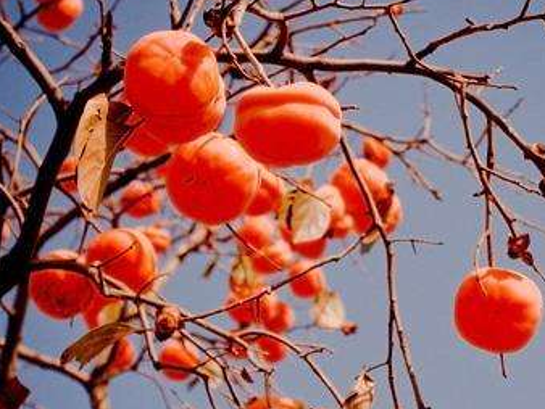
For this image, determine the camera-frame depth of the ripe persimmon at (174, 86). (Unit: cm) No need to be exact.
I'd say 51 centimetres.

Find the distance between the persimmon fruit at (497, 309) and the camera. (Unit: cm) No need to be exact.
I'd say 63 centimetres.

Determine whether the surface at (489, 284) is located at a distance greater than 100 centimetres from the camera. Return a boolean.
false

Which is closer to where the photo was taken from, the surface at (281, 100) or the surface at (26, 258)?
The surface at (281, 100) is in front.

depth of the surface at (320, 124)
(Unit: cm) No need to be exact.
Depth: 56 centimetres.

